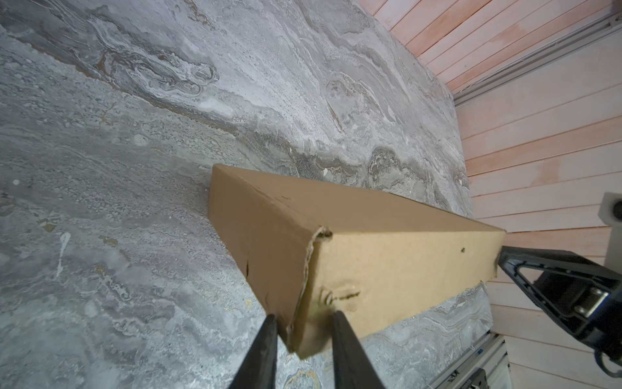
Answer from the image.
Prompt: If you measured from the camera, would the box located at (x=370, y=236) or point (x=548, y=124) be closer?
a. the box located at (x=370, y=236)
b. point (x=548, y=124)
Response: a

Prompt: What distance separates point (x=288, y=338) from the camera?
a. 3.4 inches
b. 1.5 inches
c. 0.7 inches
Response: a

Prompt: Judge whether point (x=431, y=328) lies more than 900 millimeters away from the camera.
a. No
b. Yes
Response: a

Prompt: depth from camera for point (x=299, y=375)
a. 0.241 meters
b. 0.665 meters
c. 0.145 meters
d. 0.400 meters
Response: a

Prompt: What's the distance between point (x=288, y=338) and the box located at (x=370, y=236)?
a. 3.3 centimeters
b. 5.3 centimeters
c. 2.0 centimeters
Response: b

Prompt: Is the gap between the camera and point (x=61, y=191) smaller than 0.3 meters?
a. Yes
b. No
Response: a

